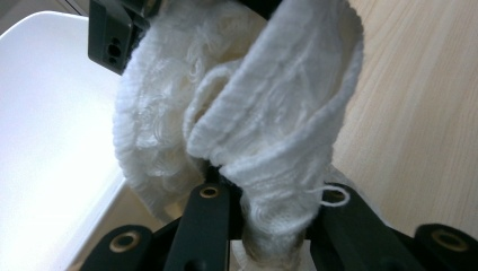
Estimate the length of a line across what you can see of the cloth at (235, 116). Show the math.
Physical size: about 6.2 cm
Opposite edges: (120, 84), (332, 143)
Apparent size = sqrt((332 - 120)^2 + (143 - 84)^2) = 220 px
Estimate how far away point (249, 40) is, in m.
0.066
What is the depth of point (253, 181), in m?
0.064
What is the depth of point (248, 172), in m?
0.063
